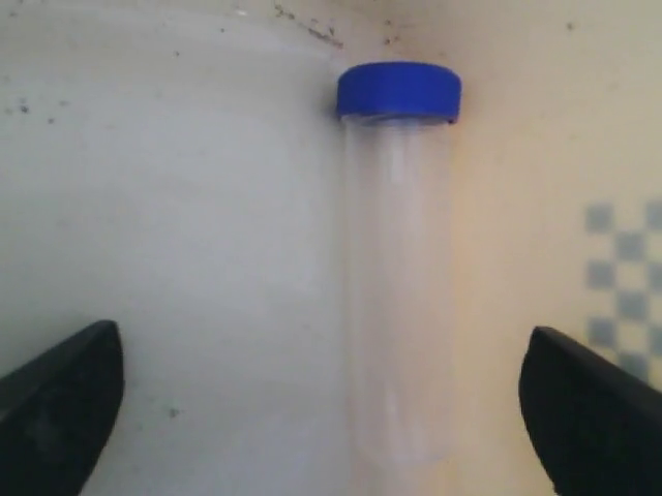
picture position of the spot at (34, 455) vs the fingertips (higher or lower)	lower
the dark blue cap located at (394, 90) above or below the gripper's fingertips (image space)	above
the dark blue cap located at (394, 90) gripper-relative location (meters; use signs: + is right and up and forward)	[0.02, 0.06, 0.02]
